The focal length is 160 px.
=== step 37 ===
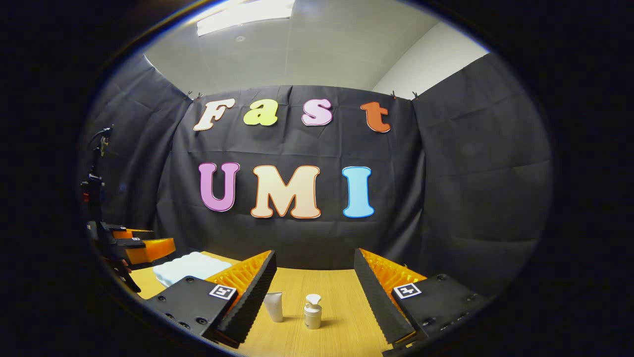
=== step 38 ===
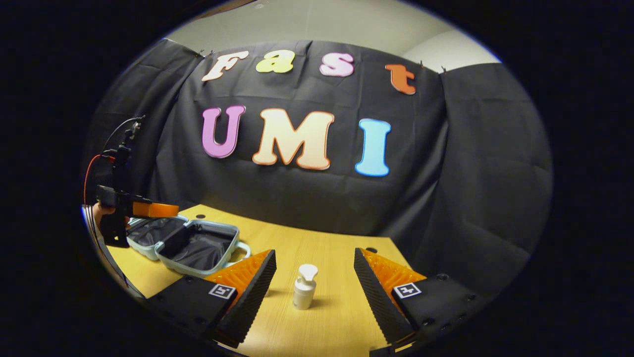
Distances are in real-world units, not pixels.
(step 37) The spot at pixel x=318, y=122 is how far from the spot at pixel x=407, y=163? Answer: The actual distance between the spot at pixel x=407, y=163 and the spot at pixel x=318, y=122 is close to 63.7 centimeters.
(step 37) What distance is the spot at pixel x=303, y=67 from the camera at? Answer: Looking through the camera, the spot at pixel x=303, y=67 is about 206.4 centimeters away.
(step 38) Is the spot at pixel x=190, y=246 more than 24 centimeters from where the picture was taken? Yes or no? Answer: yes
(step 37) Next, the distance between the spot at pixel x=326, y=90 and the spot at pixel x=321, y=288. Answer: The real-world distance between the spot at pixel x=326, y=90 and the spot at pixel x=321, y=288 is approximately 143.1 centimeters.
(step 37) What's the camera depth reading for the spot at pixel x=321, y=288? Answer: The image puts the spot at pixel x=321, y=288 at a depth of 55.6 centimeters.
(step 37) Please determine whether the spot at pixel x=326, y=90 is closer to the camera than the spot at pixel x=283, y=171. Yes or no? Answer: no
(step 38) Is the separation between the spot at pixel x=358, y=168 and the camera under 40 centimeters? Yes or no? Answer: no
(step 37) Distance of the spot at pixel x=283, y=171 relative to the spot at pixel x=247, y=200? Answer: Taking depth into account, the spot at pixel x=247, y=200 and the spot at pixel x=283, y=171 are 26.1 centimeters apart.
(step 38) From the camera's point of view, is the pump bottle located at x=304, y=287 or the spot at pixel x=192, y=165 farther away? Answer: Comparing how far the spot at pixel x=192, y=165 and the pump bottle located at x=304, y=287 are from the camera, the farther is the spot at pixel x=192, y=165.
